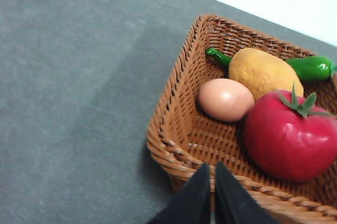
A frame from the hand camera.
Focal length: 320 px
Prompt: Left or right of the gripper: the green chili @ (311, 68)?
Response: Right

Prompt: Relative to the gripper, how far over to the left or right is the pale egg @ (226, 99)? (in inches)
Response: Right 0.5 in

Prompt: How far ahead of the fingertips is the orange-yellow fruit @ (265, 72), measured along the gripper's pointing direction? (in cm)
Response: 23.0 cm

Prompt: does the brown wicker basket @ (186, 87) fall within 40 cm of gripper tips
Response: Yep

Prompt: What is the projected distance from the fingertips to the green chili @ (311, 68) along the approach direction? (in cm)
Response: 28.4 cm

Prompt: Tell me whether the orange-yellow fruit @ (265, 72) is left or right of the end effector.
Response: Right

